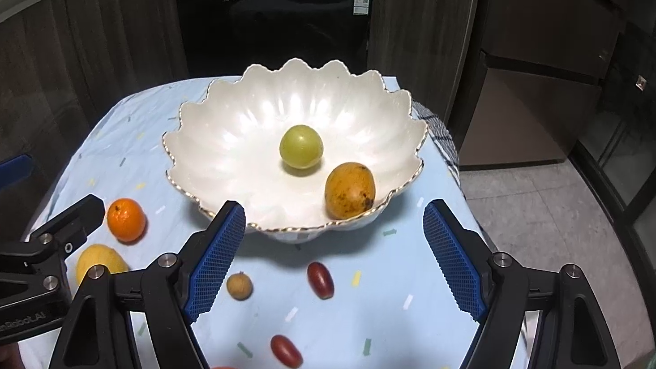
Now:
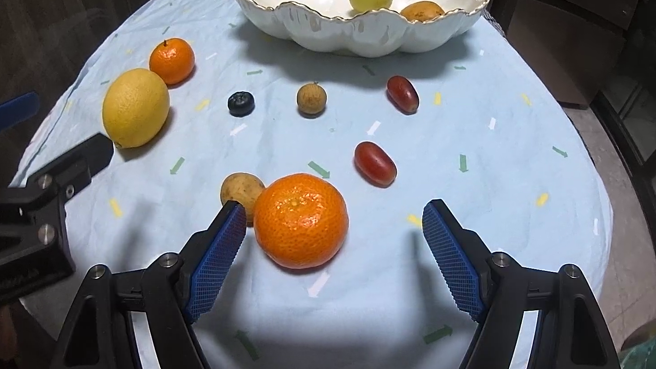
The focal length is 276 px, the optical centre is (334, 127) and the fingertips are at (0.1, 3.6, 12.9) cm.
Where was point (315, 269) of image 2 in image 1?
out of view
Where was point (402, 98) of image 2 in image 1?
[318, 287]
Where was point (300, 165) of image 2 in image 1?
[231, 344]
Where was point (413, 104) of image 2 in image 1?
[328, 292]
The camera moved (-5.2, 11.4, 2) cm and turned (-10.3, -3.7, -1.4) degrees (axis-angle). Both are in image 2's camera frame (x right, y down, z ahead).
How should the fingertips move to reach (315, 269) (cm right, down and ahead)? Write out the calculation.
Same point in image 1: out of view, so can't triangulate
Depth: about 12.3 cm
Right of the camera: about -0.9 cm
Down from the camera: about 6.9 cm
From the fingertips = (right, down, depth) - fingertips = (-0.9, 6.9, 12.3) - (0.1, 3.6, 12.9) = (-1.0, 3.3, -0.6) cm
Would closing now pinch that exact spot? no
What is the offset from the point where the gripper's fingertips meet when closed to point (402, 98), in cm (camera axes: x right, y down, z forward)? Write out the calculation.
Same point in image 1: (318, 287)
Lens distortion: too large to triangulate
Depth: about 19.8 cm
Right of the camera: about 5.0 cm
Down from the camera: about -2.2 cm
From the fingertips = (right, down, depth) - fingertips = (5.0, -2.2, 19.8) - (0.1, 3.6, 12.9) = (4.9, -5.8, 6.9) cm
Would closing now pinch that exact spot? no
